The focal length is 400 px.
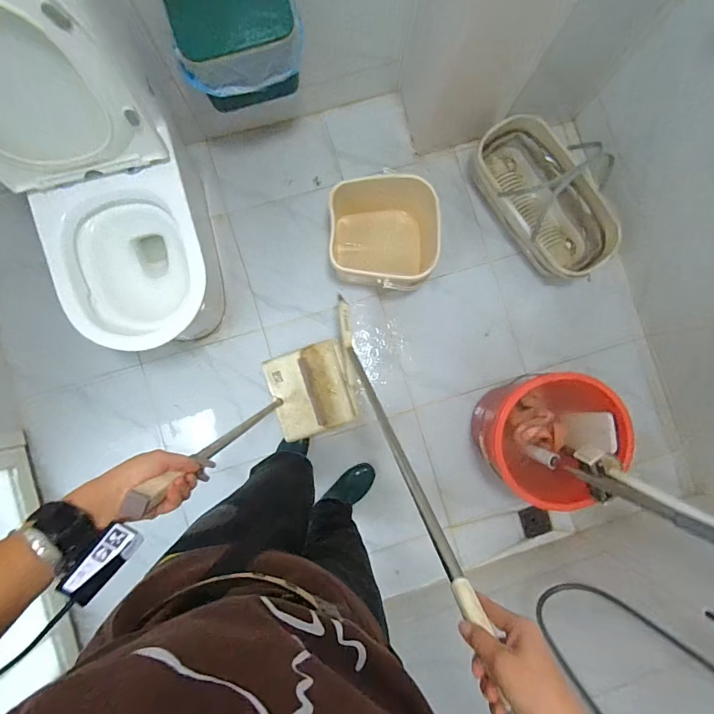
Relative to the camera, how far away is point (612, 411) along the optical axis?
3.411ft

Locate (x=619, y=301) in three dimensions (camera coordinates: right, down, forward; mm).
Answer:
(929, -198, 1407)

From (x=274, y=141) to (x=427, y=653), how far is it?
1560 millimetres

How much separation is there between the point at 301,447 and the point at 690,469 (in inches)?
51.81

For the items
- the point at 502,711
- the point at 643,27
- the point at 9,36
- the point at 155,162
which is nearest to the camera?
the point at 502,711

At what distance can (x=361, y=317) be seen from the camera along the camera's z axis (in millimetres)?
1294

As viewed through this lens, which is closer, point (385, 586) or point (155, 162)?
point (155, 162)

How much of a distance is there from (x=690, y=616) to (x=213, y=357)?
137.5 cm

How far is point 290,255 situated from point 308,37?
643 mm

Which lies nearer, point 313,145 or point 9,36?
point 9,36

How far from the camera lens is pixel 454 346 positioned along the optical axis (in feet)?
4.369

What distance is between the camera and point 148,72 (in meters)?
0.894

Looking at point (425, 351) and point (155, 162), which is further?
point (425, 351)

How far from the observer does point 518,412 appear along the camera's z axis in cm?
103.3

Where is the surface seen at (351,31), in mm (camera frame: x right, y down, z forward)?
(-16, -998, 1219)

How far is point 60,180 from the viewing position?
2.889 ft

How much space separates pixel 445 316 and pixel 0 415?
1347 mm

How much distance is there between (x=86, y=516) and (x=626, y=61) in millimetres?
1581

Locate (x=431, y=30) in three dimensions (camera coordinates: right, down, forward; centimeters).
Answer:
(22.9, -100.5, 122.3)

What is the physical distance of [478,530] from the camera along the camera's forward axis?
129.9 cm

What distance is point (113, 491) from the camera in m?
0.425

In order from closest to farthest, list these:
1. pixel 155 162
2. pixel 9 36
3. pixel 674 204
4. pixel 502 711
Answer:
pixel 502 711 → pixel 9 36 → pixel 155 162 → pixel 674 204

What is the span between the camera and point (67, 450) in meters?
1.209
